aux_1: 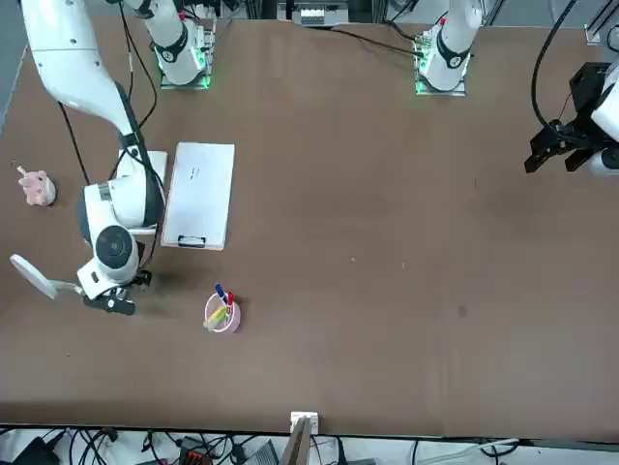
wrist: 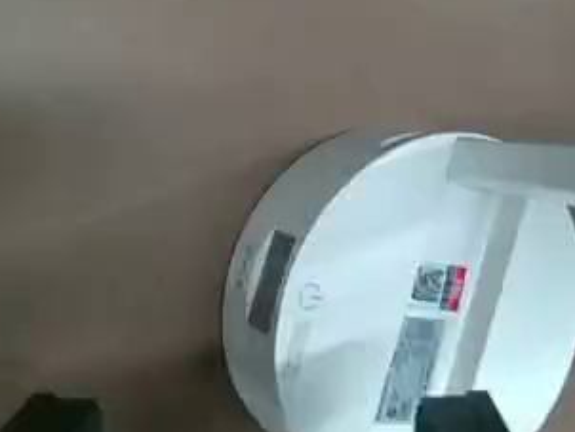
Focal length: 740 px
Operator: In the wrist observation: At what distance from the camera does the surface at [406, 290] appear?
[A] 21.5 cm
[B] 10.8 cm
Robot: A
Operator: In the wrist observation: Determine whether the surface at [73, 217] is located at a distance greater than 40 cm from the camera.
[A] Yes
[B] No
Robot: B
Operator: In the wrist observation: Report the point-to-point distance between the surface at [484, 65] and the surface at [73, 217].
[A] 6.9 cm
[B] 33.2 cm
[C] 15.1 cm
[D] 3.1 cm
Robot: C
